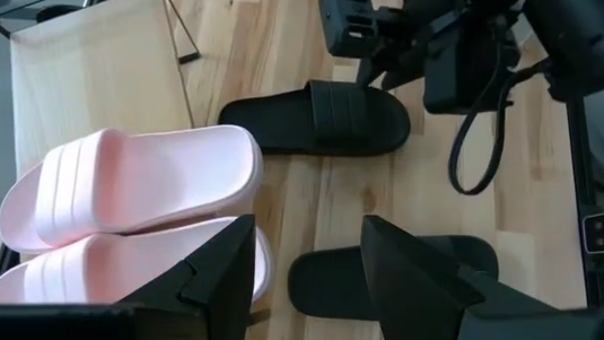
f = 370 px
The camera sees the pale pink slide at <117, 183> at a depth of 342 mm.
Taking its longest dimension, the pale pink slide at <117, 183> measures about 253 mm.
